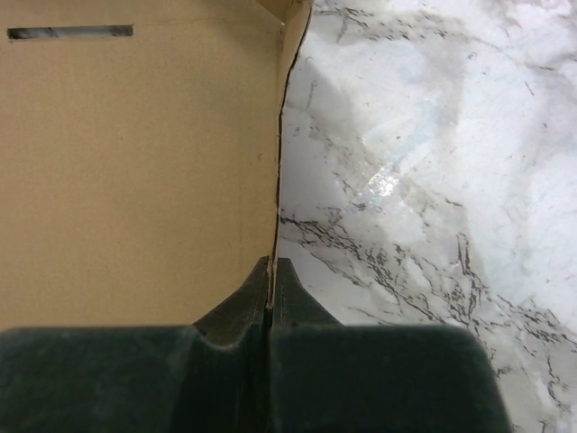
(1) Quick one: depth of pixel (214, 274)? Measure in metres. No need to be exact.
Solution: Roughly 0.17m.
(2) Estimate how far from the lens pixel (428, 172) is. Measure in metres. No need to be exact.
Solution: 0.16m from the camera.
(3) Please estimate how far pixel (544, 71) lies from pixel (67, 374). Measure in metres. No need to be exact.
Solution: I'd say 0.19m.
